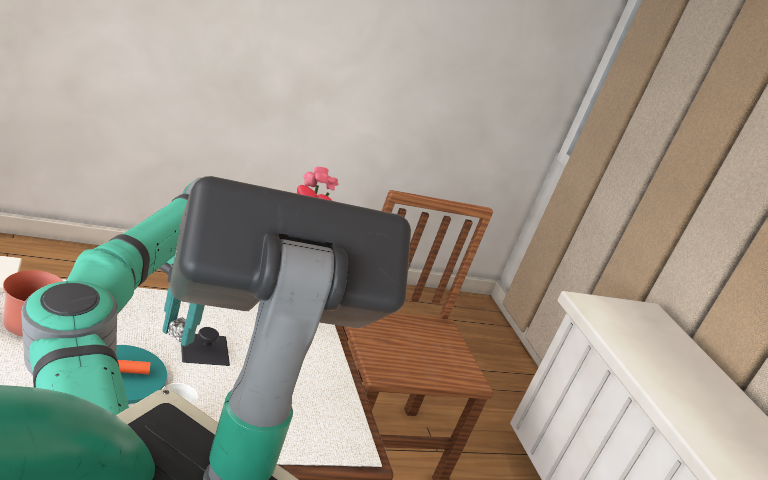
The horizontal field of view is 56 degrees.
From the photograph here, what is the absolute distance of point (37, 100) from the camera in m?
2.938

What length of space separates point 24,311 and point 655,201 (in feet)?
8.580

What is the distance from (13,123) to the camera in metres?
2.960

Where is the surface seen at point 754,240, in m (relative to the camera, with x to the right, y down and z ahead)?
(1.273, 0.002, 2.500)

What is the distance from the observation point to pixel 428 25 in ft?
10.514

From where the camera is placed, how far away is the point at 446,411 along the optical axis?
3.038 meters

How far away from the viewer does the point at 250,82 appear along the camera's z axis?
10.263 ft

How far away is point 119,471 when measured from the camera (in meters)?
0.470

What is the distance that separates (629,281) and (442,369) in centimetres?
103.7

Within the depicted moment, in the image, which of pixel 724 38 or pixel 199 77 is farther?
pixel 199 77

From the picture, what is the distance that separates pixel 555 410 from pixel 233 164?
1.748 metres

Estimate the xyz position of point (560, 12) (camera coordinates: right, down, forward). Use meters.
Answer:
(0.809, -1.043, 3.337)

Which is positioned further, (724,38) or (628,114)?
(628,114)

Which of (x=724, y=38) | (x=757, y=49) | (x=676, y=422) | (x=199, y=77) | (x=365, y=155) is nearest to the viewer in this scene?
(x=676, y=422)

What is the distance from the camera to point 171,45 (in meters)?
2.964

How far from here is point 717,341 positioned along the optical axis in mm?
2582

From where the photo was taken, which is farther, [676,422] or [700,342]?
[700,342]

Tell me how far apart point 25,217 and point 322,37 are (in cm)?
150.0

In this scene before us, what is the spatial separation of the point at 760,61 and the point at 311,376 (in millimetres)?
1970

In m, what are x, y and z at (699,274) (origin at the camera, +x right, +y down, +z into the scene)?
(1.170, 0.128, 2.700)

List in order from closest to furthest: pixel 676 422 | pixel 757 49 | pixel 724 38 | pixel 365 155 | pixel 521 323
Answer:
pixel 676 422
pixel 757 49
pixel 724 38
pixel 365 155
pixel 521 323

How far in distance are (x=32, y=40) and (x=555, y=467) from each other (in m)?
2.550

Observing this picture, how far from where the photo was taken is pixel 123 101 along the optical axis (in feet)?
9.938
